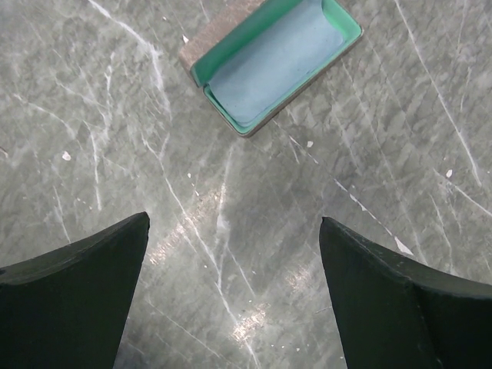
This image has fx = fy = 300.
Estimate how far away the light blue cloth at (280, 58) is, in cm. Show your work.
True size ≈ 13.8 cm
Edges: (223, 107), (327, 19)
Apparent size = √((327 - 223)² + (107 - 19)²) = 136 px
Distance = focal length × true size / apparent size = 300 × 13.8 / 136 = 30.4 cm
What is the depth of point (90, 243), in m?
0.102
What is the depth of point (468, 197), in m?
0.298
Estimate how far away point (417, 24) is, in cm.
30.5
